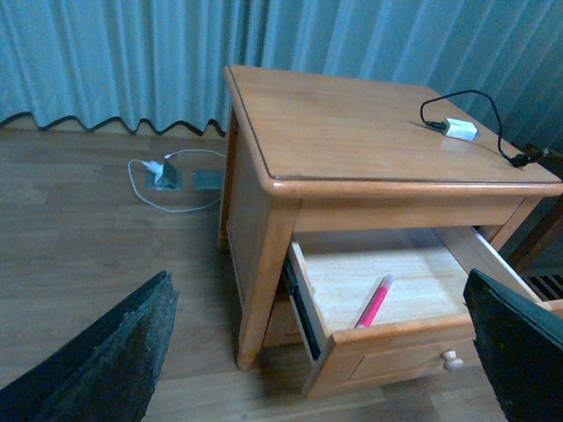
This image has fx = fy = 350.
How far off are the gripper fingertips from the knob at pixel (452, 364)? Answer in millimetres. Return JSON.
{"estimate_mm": 438}

